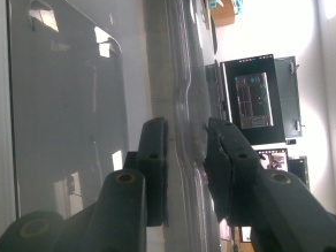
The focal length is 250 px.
Operator: Determine whether the point at [190, 168] or the point at [280, 39] is closer to the camera.
Robot: point at [190, 168]
Operator: Does the point at [316, 70] lie beyond 9 meters of the camera? Return a boolean.
Robot: False
Operator: From where the camera is, is the point at [319, 3] the more distant one compared to the lit monitor located at [254, 98]? Return a boolean.
Robot: True
Operator: For this photo, is the point at [256, 138] or the point at [301, 110] closer to the camera?
Robot: point at [256, 138]
